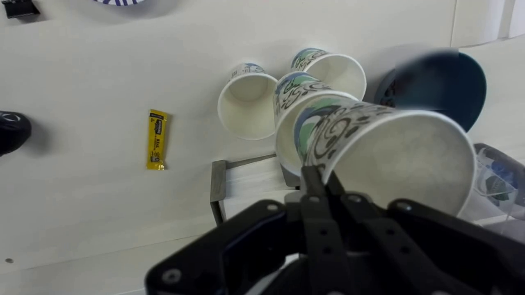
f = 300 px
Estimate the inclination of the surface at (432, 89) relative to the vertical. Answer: Approximately 88 deg
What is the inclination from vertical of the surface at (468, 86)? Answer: Approximately 29 deg
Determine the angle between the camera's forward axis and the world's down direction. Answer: Approximately 32 deg
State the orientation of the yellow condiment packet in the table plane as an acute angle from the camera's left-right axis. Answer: Approximately 77 deg
